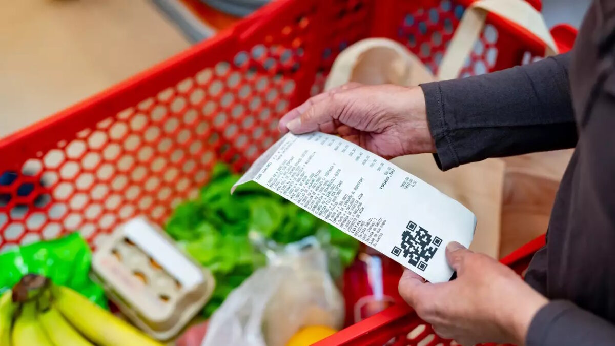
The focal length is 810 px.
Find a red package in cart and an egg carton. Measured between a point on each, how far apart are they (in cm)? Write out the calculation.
Red package in cart: at (370, 285), depth: about 104.5 cm
Egg carton: at (150, 278), depth: about 100.0 cm
Difference across the image: about 27.4 cm
Depth difference = 104.5 - 100.0 = 4.5 cm
Distance = sqrt(difference across the image^2 + depth difference^2) = sqrt(27.4^2 + 4.5^2) = 27.8 cm
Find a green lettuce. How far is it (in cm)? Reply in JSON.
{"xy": [233, 226], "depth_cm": 109.7}
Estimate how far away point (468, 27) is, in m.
0.97
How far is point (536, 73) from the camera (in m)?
0.79
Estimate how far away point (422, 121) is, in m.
0.82
